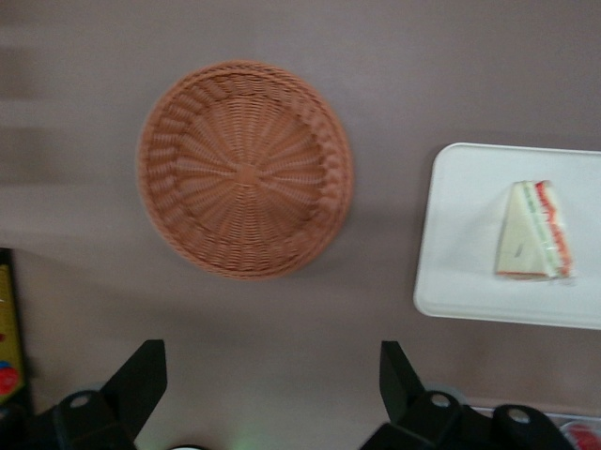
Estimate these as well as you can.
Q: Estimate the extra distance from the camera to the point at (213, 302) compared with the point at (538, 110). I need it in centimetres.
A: 10.2 centimeters
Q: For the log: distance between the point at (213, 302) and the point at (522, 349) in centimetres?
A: 50.8 centimeters
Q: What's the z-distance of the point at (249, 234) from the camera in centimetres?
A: 55.0 centimeters
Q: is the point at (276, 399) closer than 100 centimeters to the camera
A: Yes
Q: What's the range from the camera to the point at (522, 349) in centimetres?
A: 58.5 centimeters
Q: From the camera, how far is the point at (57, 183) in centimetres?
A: 56.5 centimeters
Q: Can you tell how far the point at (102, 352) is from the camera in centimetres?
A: 63.6 centimeters
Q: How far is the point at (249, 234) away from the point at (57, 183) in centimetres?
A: 31.3 centimeters
